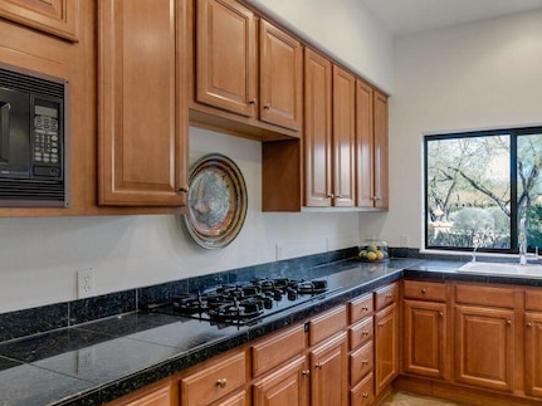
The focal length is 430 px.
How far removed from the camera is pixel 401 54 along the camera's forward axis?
4.00m

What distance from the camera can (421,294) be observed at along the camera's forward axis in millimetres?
3243

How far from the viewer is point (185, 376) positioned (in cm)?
152

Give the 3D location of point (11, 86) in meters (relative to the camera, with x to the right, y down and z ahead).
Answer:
(-0.75, -0.34, 1.37)

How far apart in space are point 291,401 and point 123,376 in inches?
39.9

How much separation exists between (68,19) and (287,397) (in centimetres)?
176

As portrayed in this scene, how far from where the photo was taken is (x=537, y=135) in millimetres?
3452

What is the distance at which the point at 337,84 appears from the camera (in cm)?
315

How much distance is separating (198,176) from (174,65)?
71 centimetres

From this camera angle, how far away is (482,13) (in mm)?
3455

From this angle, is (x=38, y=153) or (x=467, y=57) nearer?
(x=38, y=153)

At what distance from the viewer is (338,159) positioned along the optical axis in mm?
3160

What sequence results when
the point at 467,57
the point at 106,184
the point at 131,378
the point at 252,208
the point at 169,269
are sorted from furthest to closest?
1. the point at 467,57
2. the point at 252,208
3. the point at 169,269
4. the point at 106,184
5. the point at 131,378

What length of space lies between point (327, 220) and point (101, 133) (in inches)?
91.7

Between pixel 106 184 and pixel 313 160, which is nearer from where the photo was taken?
pixel 106 184

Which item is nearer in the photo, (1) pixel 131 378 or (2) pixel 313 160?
(1) pixel 131 378

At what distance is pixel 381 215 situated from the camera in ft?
13.4

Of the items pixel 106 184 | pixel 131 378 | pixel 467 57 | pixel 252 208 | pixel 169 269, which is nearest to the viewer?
pixel 131 378

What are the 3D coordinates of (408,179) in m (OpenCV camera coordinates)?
(1.29, -0.22, 3.97)

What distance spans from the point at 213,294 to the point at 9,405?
4.03 feet

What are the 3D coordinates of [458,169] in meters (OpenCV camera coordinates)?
(1.73, -0.31, 3.84)

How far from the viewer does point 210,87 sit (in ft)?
6.74

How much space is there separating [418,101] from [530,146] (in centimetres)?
105
